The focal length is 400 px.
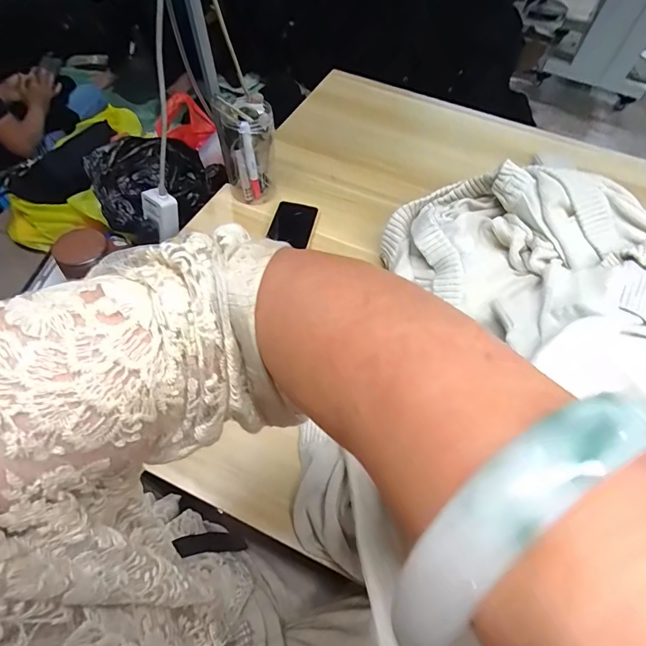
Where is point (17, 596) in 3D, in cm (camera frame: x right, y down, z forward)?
(-11.5, 10.3, 15.0)

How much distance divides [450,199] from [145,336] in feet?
1.90

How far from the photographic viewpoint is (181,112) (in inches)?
37.44

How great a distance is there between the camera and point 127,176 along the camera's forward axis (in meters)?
0.74

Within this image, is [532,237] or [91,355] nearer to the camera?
[91,355]

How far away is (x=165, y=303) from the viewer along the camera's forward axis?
17.0cm

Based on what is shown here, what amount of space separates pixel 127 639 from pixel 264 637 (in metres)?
0.28

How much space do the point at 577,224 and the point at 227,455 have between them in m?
0.55

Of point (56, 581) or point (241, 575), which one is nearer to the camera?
point (56, 581)

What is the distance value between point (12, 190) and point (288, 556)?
842 millimetres

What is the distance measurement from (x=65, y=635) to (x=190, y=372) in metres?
0.13

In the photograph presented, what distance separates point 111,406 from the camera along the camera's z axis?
159 millimetres

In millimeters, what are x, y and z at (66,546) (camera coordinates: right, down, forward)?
(-112, 98, 175)

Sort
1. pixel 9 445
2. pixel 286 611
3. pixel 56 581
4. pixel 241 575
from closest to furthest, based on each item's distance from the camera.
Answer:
pixel 9 445, pixel 56 581, pixel 241 575, pixel 286 611

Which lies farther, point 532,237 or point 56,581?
point 532,237

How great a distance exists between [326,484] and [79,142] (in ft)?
2.58

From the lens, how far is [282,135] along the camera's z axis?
908mm

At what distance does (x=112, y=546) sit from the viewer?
18.9 centimetres

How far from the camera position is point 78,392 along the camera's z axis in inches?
5.97

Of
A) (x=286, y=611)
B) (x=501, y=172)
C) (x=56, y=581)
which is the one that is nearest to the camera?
(x=56, y=581)

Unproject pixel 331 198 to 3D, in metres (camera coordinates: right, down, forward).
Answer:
(0.016, -0.243, 0.781)

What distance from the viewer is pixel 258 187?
2.449 feet

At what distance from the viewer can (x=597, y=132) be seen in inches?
89.62
